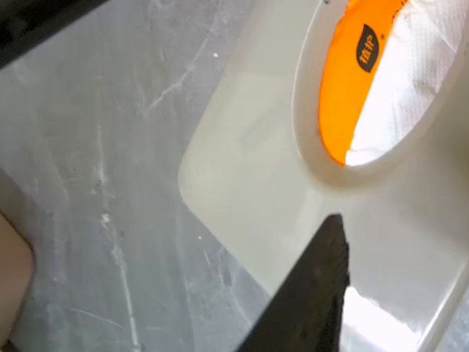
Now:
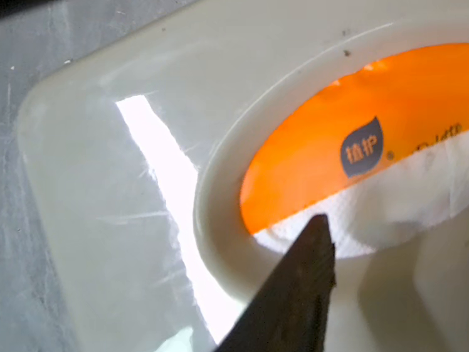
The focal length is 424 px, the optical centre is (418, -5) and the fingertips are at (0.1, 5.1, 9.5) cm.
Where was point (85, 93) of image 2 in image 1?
[220, 137]
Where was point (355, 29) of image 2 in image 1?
out of view
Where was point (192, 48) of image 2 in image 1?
[250, 66]
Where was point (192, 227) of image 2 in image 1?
[311, 184]
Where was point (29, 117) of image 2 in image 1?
[201, 182]
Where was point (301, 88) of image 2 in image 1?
[319, 46]
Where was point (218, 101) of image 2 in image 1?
[279, 89]
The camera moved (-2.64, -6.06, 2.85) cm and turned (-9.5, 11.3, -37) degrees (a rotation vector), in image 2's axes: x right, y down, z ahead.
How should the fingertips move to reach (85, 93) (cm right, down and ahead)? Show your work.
Same point in image 1: (220, 137)
Lens distortion: small
With the camera's turn undone = (220, 137) rotated by (9.5, -11.3, 37) degrees = (85, -110)
Parallax in y = -110 - 93 = -203 px
Pixels from centre = -110 - (-5) = -105 px
Depth = (focal length * move down - pixels from centre * move ahead) / parallax = (424 * (-6.06) - (-105) * 2.85) / (-203) = (-2569.44 - (-299.25)) / (-203) = -2270.19 / (-203) = 11.2 cm
Right of the camera ≈ -8.9 cm
Down from the camera ≈ 2.4 cm
Offset = (right, down, depth) - fingertips = (-8.9, 2.4, 11.2) - (0.1, 5.1, 9.5) = (-9.0, -2.7, 1.7) cm
Would closing now pinch that exact spot? no
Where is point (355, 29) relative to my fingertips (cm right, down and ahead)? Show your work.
Same point in image 1: out of view, so can't triangulate
Estimated depth ≈ 11.7 cm
Right of the camera = (x - centre x) * depth / focal length = (355 - 418) * 11.7 / 424 = -1.7 cm
Down from the camera = (y - centre y) * depth / focal length = (29 - (-5)) * 11.7 / 424 = 0.9 cm
Offset = (right, down, depth) - fingertips = (-1.7, 0.9, 11.7) - (0.1, 5.1, 9.5) = (-1.8, -4.2, 2.2) cm
Would closing now pinch that exact spot? no
